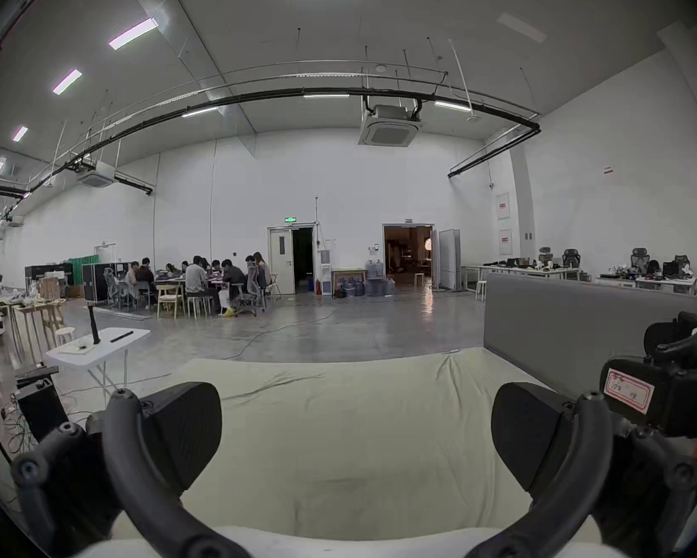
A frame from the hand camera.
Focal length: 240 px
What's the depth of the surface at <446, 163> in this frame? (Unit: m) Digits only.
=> 7.12
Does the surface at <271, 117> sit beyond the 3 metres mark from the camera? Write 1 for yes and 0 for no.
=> 1
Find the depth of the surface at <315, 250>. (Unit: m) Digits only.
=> 7.05
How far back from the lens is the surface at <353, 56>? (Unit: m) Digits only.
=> 3.45
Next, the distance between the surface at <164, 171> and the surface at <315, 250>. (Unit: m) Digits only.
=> 6.41
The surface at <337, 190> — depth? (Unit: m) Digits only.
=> 6.99
